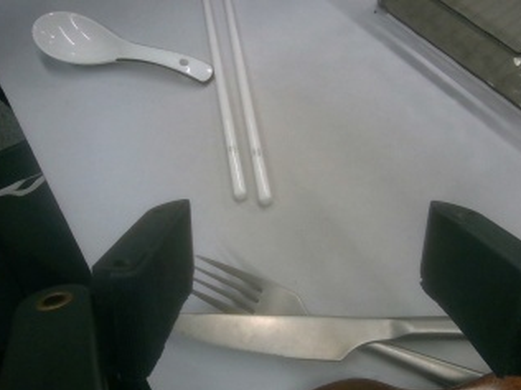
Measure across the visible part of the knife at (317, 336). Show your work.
True size ≈ 1.9 cm
Endpoints: (317, 316), (317, 359)
Apparent size = 359 - 316 = 43 px
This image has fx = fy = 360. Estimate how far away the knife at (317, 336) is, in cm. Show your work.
Depth = focal length × true size / apparent size = 360 × 1.9 / 43 = 15.9 cm
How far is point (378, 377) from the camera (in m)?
0.170
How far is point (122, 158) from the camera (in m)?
0.231
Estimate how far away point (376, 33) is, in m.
0.260
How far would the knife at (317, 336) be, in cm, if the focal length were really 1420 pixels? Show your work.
Depth = focal length × true size / apparent size = 1420 × 1.9 / 43 = 62.7 cm
